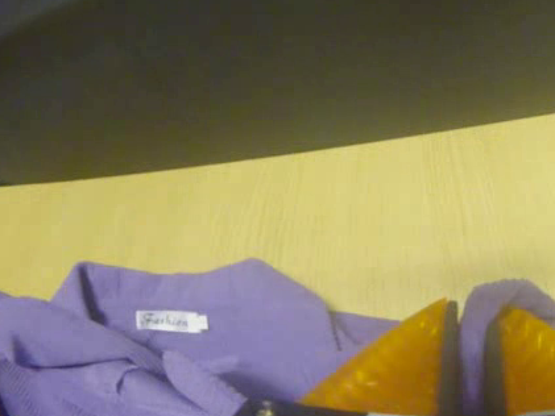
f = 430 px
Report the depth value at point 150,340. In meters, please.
0.252 meters.
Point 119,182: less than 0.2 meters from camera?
No.
